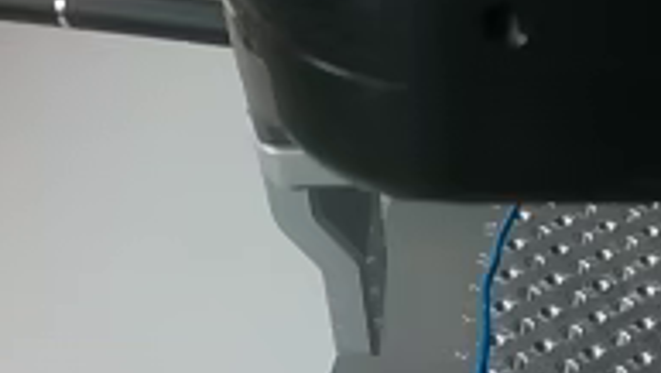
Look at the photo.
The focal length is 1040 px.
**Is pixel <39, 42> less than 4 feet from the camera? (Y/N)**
N.

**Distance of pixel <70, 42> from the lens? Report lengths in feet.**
6.4 feet.

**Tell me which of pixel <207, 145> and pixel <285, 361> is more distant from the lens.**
Pixel <207, 145>.

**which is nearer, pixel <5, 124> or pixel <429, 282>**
Pixel <429, 282>.

